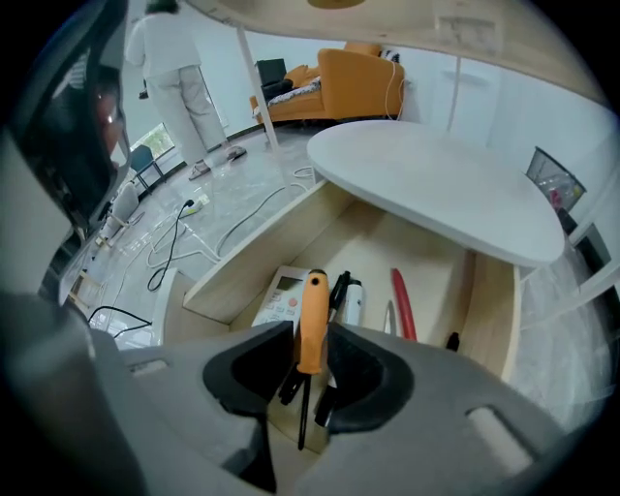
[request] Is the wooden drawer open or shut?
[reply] Open
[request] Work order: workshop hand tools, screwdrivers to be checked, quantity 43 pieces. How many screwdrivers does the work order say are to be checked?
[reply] The work order says 43 pieces are to be checked.
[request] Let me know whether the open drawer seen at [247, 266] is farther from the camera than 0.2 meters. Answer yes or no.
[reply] No.
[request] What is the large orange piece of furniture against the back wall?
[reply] A sofa
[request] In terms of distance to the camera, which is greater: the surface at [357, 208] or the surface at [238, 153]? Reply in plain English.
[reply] I think the surface at [238, 153].
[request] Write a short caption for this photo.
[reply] A gripper holds a tool above some small items in a room where a person stands in the background.
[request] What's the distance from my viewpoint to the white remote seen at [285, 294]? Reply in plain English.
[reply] The white remote seen at [285, 294] sits about 0.16 meters away.
